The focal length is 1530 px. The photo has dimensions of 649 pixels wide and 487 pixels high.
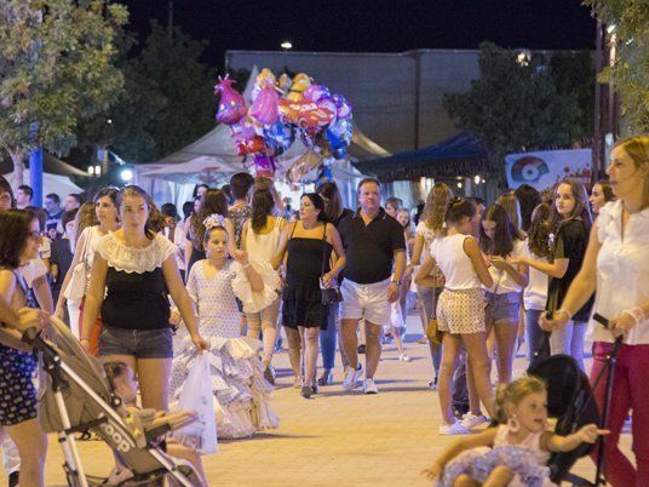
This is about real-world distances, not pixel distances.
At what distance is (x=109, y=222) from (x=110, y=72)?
83.3 feet

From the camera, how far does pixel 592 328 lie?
24.2ft

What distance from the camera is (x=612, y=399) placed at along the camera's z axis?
726cm

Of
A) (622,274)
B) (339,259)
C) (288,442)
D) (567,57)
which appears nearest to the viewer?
(622,274)

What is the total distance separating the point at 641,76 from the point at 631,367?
11.3 meters

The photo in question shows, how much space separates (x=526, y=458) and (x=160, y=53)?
200 ft

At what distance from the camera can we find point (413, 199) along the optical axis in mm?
47265

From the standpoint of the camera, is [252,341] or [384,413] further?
[252,341]

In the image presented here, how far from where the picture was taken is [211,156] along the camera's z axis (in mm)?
37409

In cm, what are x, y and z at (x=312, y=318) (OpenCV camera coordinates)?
(-12, 79, 1618)

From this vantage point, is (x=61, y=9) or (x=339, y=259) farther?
(x=61, y=9)

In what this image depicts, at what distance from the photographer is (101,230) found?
13907 mm

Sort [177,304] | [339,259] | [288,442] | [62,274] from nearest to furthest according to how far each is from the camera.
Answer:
[177,304]
[288,442]
[339,259]
[62,274]

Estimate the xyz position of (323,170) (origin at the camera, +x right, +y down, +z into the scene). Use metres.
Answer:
(-0.01, -1.44, 30.10)

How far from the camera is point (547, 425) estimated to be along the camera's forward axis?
711 centimetres

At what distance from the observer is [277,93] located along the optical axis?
2968cm

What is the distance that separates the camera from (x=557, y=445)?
22.3 feet

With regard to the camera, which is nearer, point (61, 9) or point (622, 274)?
point (622, 274)

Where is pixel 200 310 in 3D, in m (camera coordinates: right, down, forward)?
(-1.05, 0.57, 12.90)

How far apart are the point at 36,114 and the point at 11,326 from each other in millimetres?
29021

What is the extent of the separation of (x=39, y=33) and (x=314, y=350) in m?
21.7

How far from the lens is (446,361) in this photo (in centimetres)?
1292

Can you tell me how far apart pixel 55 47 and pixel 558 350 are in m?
25.7
